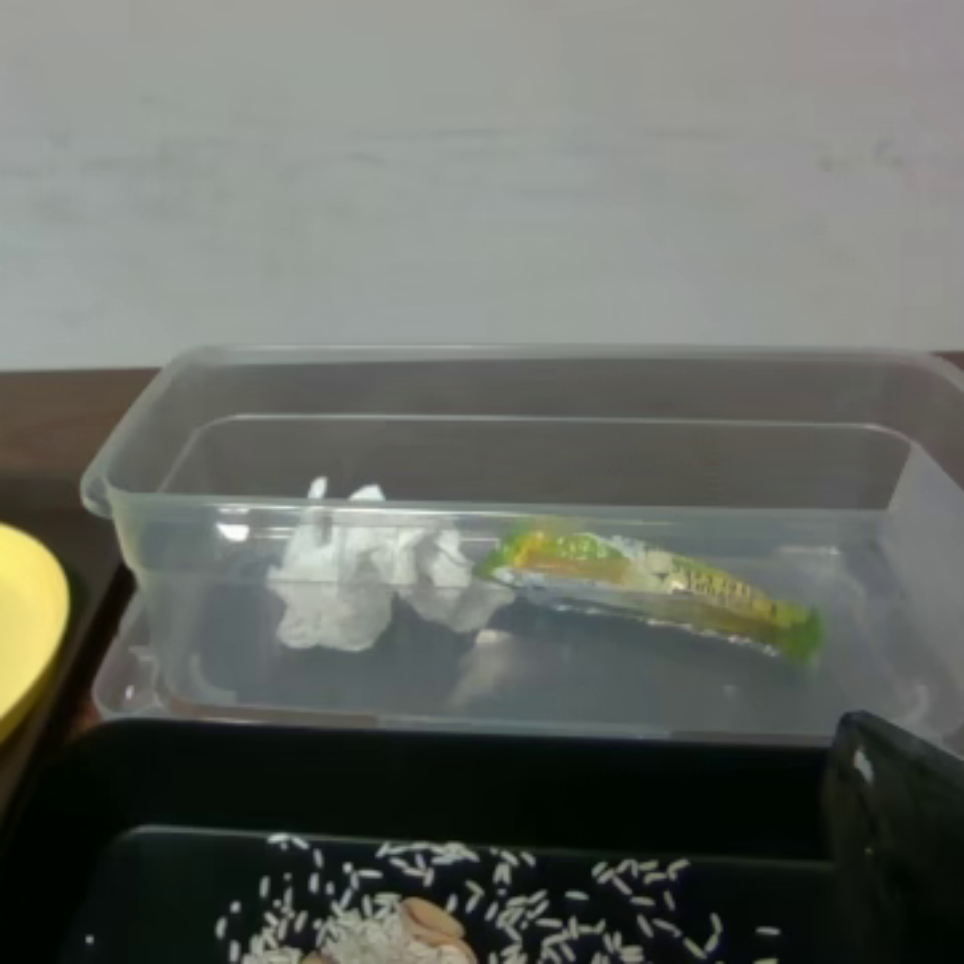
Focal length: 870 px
How distant is the white tissue at pixel (352, 563) from the gripper fingertips in millimetres? -> 191
Lateral offset direction of the snack wrapper at pixel (574, 571) relative to the TCP: left or right? -> right
How far off is the snack wrapper at pixel (574, 571) from whoever took this picture in millimetres? -> 282
